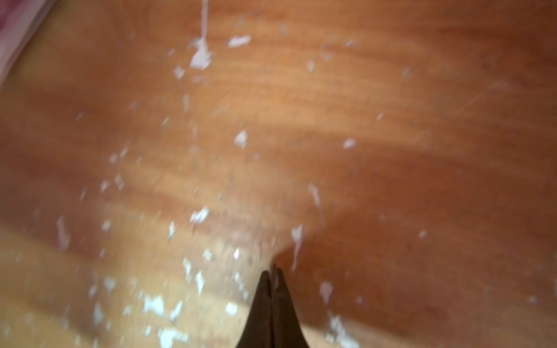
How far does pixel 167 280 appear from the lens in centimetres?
11.1

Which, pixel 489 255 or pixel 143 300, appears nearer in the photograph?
pixel 489 255

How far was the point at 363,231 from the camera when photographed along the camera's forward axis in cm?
8.8

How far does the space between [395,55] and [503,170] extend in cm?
6.0

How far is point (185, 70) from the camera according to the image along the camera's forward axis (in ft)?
0.326

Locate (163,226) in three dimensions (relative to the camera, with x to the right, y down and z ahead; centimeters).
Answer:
(-6.1, 2.9, 10.9)

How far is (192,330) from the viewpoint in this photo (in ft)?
0.361

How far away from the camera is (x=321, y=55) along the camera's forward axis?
0.086 metres

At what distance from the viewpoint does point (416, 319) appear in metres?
0.086

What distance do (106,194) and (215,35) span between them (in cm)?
10.5

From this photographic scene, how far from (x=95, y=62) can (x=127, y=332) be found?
15.0 cm

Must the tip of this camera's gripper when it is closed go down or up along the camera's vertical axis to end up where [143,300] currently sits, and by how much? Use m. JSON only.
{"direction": "down", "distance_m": 0.022}

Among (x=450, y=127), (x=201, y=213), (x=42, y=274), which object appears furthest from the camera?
(x=42, y=274)

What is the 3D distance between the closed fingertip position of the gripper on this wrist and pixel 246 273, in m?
0.015

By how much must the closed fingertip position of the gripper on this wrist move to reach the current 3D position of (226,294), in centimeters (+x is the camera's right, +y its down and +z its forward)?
(-2.5, 1.1, 0.9)

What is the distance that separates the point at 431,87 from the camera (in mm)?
79

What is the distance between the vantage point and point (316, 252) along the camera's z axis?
0.304 ft

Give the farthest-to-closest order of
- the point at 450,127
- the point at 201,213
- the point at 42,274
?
the point at 42,274, the point at 201,213, the point at 450,127

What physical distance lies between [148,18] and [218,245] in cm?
11.7

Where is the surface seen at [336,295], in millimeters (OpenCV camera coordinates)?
(30, 56, 92)

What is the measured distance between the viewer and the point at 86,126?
0.376ft

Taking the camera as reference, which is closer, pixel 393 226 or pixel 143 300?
pixel 393 226

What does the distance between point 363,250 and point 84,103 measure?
168 mm

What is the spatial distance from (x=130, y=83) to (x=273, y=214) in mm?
102

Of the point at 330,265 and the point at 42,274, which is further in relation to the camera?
the point at 42,274

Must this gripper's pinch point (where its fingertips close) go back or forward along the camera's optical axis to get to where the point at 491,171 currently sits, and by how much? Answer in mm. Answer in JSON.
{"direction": "back", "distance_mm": 18}

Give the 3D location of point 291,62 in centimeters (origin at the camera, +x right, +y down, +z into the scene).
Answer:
(0.9, -4.6, 8.9)
